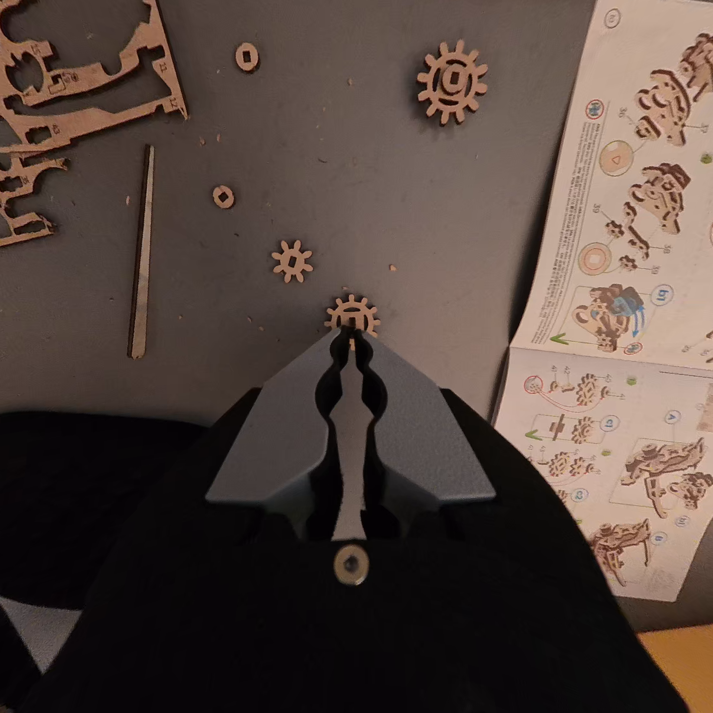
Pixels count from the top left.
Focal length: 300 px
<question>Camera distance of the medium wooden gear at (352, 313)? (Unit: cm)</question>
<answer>15.7 centimetres</answer>
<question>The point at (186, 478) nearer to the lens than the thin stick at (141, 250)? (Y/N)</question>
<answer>Y</answer>
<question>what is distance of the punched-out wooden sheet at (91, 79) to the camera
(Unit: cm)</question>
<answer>13.2 centimetres</answer>
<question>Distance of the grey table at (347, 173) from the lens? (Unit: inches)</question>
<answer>5.6 inches</answer>
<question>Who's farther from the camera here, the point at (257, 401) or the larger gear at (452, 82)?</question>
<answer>the larger gear at (452, 82)</answer>
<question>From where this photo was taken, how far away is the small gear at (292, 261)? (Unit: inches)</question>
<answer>6.0 inches</answer>
